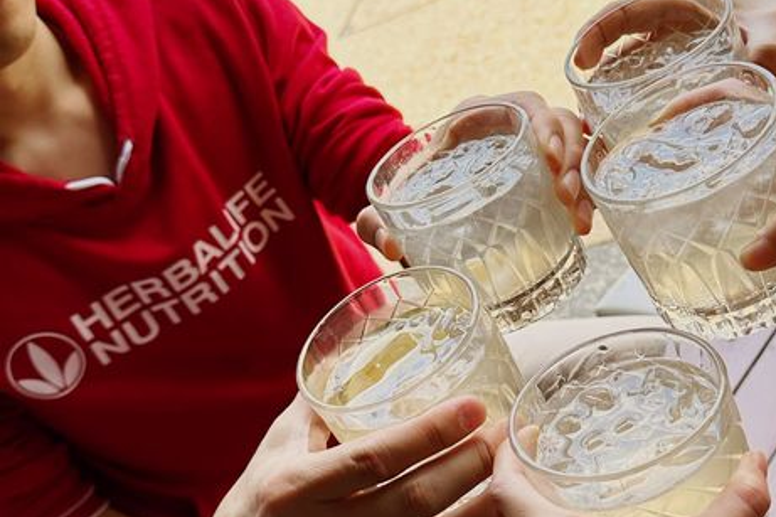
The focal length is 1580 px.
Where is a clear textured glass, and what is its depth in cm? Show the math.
Position in the image: (704, 197)
Edge pixels: (674, 76), (741, 332)
Size in pixels = √((741 - 674)² + (332 - 76)²) = 265 px
True size ≈ 9.3 cm
Depth = focal length × true size / size in pixels = 1580 × 9.3 / 265 = 55.4 cm
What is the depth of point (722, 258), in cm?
55.2
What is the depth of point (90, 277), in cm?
78.5
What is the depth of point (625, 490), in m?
0.503
